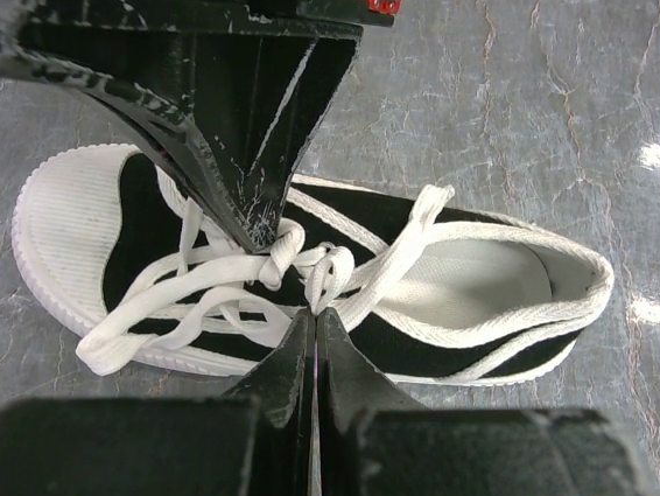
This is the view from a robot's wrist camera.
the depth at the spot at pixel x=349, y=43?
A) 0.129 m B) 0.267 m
A
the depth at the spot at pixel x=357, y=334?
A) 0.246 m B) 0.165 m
B
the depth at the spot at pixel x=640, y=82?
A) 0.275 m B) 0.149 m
A
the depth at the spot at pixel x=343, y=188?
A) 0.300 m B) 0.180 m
B
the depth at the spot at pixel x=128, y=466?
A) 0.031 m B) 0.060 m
A
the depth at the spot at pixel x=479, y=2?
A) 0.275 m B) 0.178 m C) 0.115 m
A
